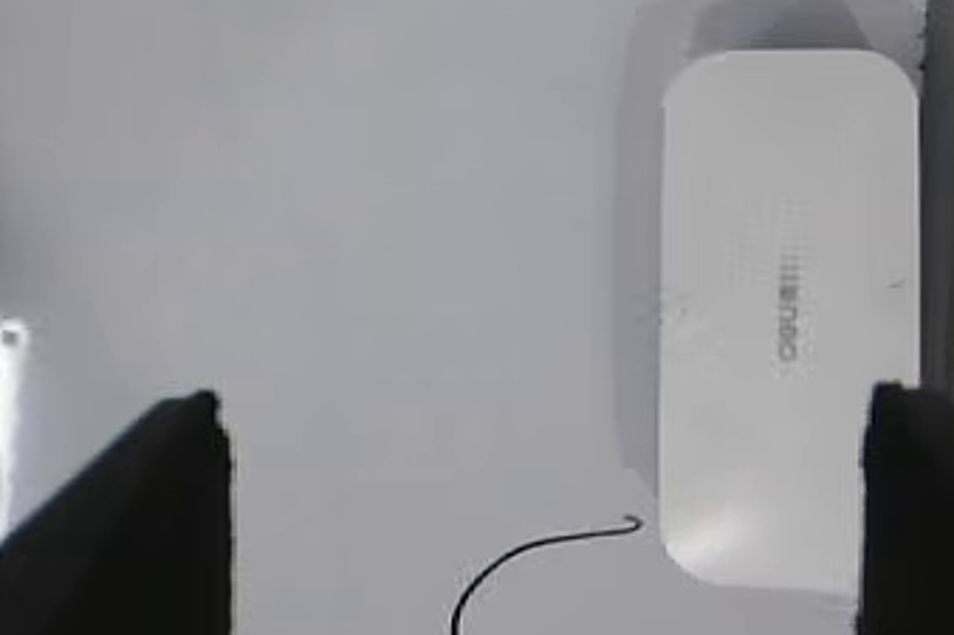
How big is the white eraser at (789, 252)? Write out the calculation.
True span ~ 13.0 cm
Edges: (786, 587), (792, 51)
Span in the image = sqrt((792 - 786)**2 + (587 - 51)**2) = 536 px
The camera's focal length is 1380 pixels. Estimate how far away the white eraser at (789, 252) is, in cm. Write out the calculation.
Distance from the camera = focal length * true span / span in the image = 1380 * 13.0 / 536 = 33.5 cm
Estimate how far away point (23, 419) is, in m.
0.398
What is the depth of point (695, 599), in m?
0.358
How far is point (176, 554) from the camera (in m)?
0.103
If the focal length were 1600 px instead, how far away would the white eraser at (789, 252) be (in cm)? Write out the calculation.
Distance from the camera = focal length * true span / span in the image = 1600 * 13.0 / 536 = 38.8 cm
